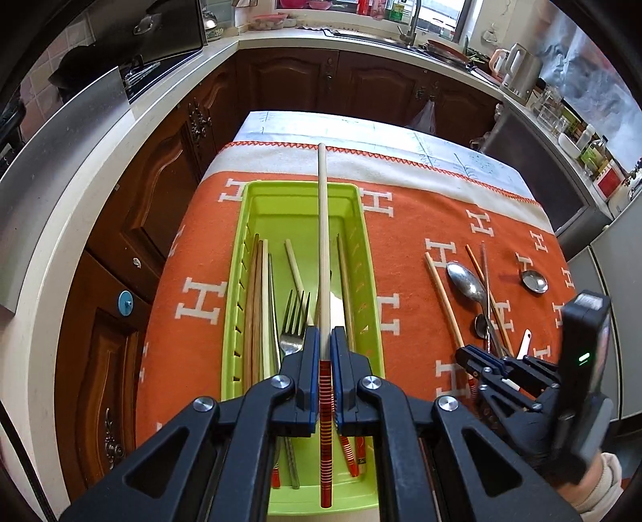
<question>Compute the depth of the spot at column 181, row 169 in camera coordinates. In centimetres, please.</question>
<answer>~43.7 centimetres</answer>
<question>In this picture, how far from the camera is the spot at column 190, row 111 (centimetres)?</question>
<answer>~40.2 centimetres</answer>
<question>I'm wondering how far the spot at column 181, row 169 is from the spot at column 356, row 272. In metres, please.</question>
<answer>~0.448 metres</answer>
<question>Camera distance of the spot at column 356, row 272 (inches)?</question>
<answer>~9.2 inches</answer>
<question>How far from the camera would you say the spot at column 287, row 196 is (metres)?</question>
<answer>~0.260 metres</answer>
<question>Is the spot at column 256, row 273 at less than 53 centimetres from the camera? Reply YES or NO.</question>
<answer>YES</answer>
